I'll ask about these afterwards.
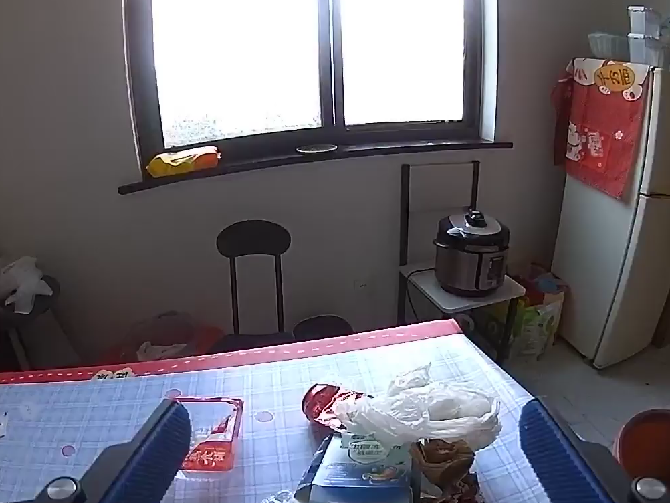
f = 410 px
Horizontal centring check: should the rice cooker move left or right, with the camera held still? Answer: Left
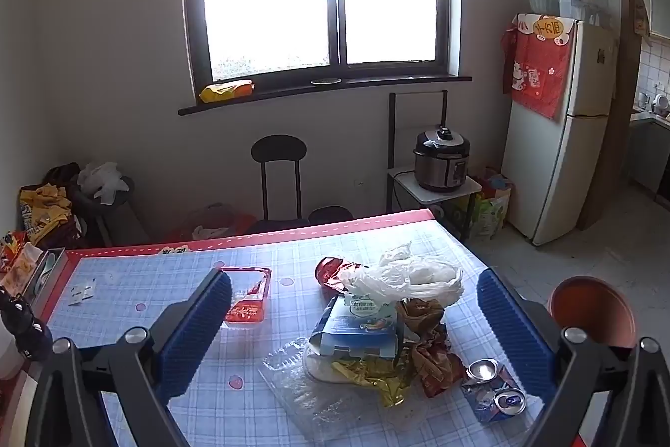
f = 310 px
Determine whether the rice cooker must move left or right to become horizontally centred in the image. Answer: Left
